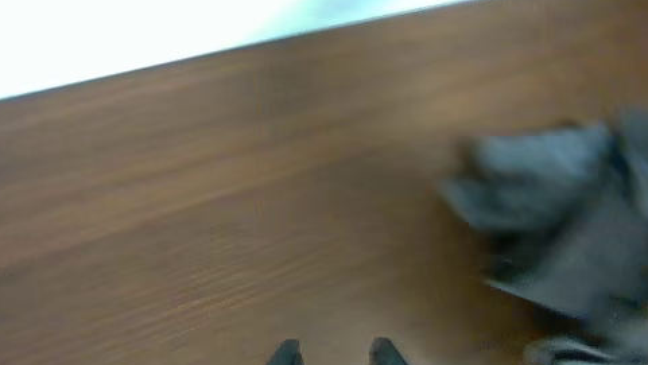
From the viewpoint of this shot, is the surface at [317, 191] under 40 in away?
yes
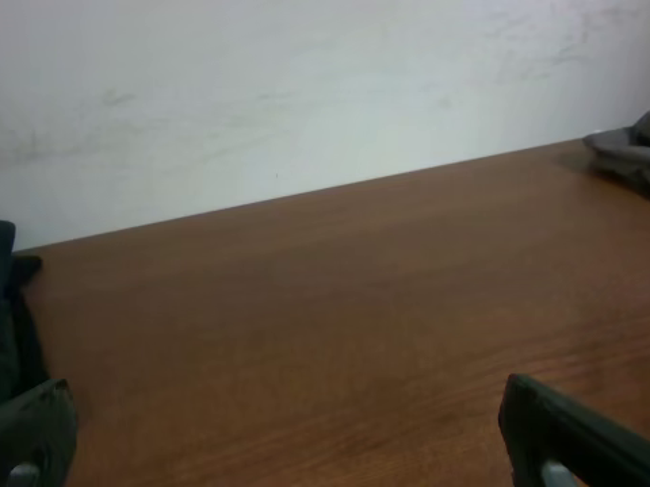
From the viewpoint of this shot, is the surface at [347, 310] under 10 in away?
no
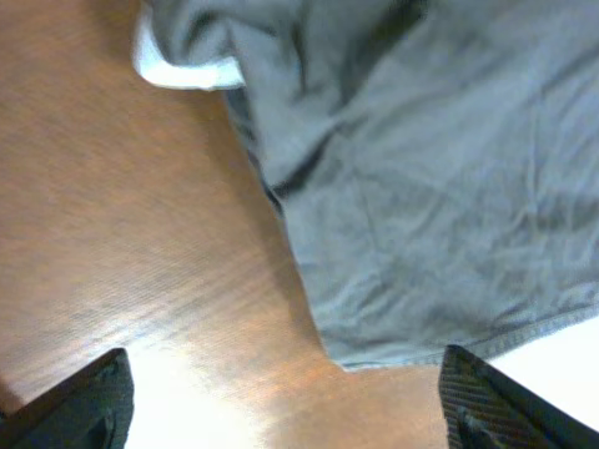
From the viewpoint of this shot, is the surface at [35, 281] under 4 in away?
no
